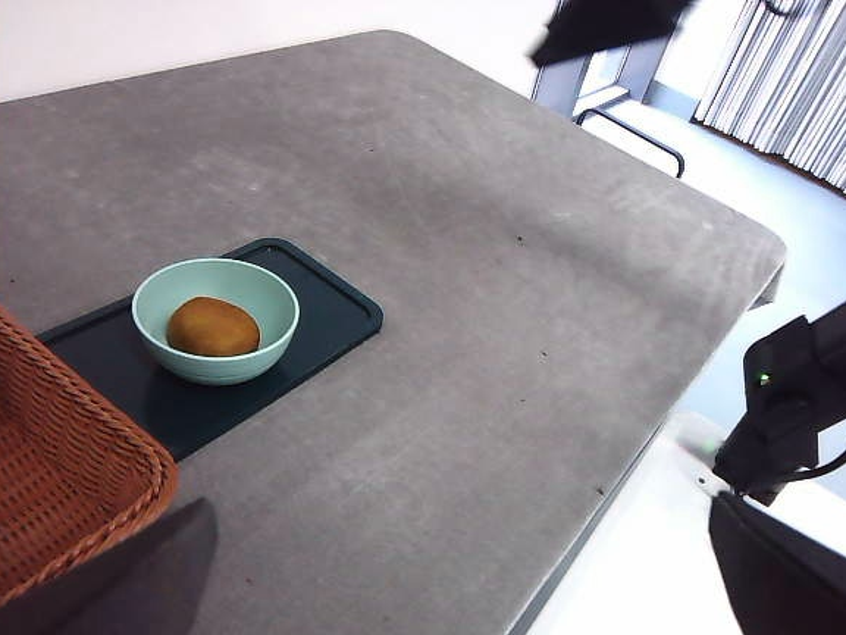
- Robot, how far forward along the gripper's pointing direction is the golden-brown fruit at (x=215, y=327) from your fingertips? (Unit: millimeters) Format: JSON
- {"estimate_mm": 387}
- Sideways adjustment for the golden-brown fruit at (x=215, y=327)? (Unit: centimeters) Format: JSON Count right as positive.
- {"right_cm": -19.6}
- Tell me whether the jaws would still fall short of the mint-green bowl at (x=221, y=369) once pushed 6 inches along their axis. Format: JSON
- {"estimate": true}
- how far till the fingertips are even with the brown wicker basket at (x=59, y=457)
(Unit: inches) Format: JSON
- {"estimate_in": 11.2}
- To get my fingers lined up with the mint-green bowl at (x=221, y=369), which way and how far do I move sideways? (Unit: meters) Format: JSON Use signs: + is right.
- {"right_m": -0.183}
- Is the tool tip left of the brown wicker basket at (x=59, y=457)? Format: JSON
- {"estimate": false}
